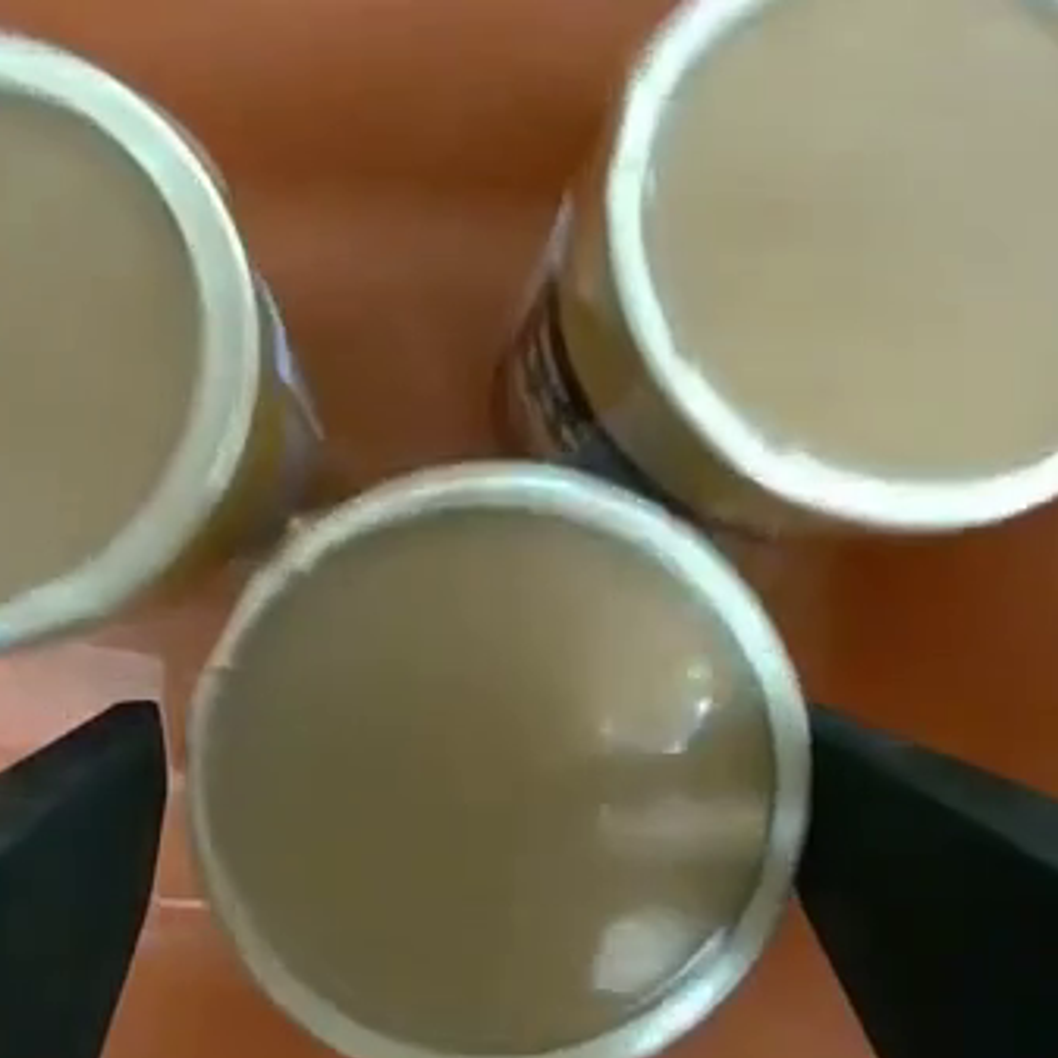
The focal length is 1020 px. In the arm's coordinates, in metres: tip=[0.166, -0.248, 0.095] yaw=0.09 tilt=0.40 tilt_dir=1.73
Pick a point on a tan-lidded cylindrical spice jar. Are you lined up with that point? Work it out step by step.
Tan-lidded cylindrical spice jar: at (494, 773)
Going straight down, the gripper lands at: (476, 742)
Offset right in the picture ≈ 0.000 m
Offset up in the picture ≈ -0.001 m
Picture right, in the arm's axes = (cos(yaw), sin(yaw)) = (cos(0.09), sin(0.09)) = (0.996, 0.090)
Picture up, in the arm's axes = (-sin(yaw), cos(yaw)) = (-0.090, 0.996)
Move = offset right × picture right + offset up × picture up = 0.000 × (0.996, 0.090) + (-0.001) × (-0.090, 0.996) = (0.000, -0.001) m
Target = tip + move = (0.166, -0.248) + (0.000, -0.001) = (0.166, -0.249) m
Length of the move = √(0.000² + (-0.001)²) = 0.001 m
Lined up (within 0.02 m)? 0.001 < 0.02, so yes
